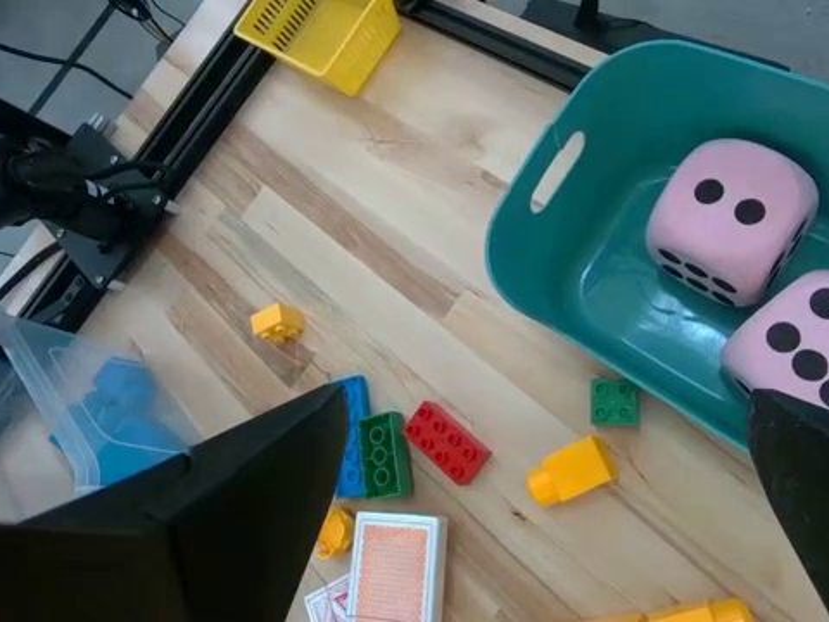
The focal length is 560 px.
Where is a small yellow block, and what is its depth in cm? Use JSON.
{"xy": [337, 541], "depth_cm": 43.8}
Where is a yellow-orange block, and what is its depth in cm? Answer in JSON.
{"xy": [575, 469], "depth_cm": 37.5}
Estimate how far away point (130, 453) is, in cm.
44.9
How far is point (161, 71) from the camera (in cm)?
70.7
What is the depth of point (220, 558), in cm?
6.7
